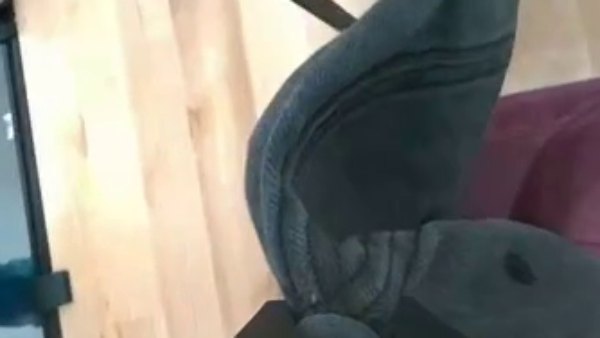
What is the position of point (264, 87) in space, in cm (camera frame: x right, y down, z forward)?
(-2.2, -4.9, 36.1)

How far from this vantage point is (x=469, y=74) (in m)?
0.141

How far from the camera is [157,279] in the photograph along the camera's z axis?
1.283 ft

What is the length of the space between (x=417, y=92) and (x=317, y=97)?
0.028 meters

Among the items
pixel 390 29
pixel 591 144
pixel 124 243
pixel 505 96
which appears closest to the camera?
pixel 390 29

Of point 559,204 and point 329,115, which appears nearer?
point 329,115

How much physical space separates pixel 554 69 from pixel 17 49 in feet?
1.290

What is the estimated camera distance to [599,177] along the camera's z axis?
0.799ft

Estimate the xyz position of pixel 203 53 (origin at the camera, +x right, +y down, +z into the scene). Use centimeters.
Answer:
(-6.3, -7.4, 38.3)

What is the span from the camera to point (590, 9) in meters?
0.285

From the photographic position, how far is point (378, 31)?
0.408ft

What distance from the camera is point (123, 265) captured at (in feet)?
1.330

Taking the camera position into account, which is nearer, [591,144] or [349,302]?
[349,302]

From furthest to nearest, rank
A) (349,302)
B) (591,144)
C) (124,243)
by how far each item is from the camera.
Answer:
(124,243) → (591,144) → (349,302)

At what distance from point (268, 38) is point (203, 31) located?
4.9 centimetres

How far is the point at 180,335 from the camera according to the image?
0.379m

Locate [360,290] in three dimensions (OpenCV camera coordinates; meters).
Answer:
(0.011, 0.023, 0.107)

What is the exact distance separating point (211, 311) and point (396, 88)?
0.902 ft

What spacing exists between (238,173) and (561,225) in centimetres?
19.1

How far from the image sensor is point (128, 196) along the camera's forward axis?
405mm

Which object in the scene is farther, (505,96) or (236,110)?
(236,110)

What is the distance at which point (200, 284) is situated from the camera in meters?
0.374
